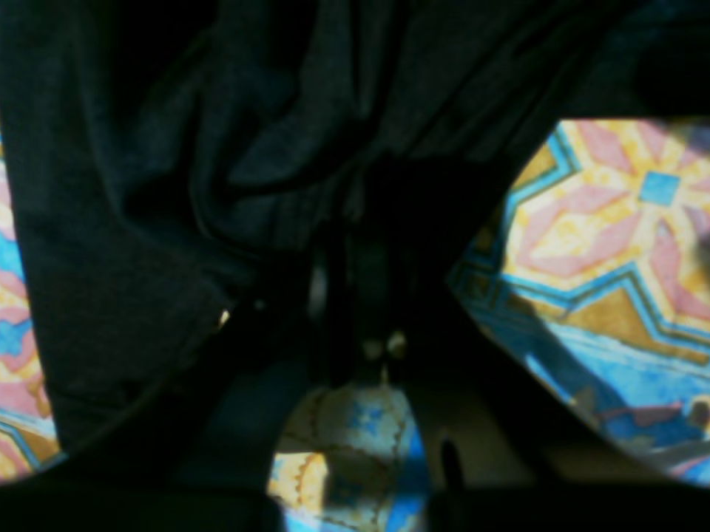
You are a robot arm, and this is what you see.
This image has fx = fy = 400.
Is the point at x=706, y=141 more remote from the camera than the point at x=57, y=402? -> Nope
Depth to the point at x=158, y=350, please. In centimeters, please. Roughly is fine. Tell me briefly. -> The point at x=158, y=350 sits 13 cm from the camera.
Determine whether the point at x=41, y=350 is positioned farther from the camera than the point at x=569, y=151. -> Yep
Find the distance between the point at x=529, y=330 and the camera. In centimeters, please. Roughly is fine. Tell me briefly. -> The camera depth at the point at x=529, y=330 is 11 cm.
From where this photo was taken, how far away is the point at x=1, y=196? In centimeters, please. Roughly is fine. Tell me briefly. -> The point at x=1, y=196 sits 13 cm from the camera.
